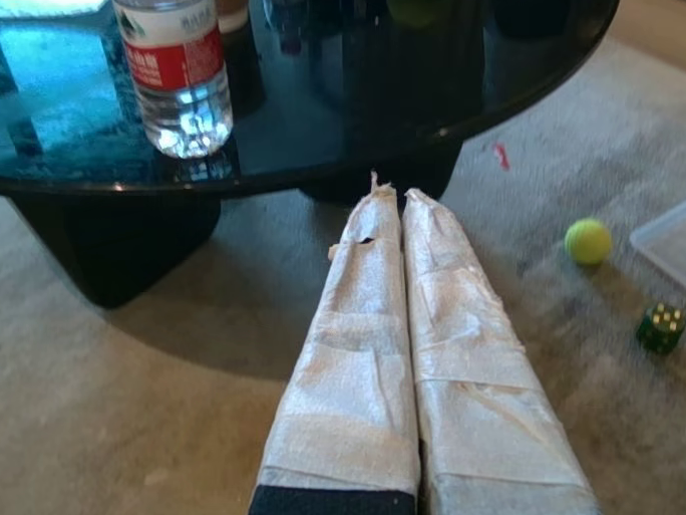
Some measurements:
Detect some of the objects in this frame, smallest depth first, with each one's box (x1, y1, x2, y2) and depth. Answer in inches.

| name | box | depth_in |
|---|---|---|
| green dice | [636, 302, 686, 355] | 34.0 |
| yellow-green tennis ball | [565, 219, 613, 265] | 38.2 |

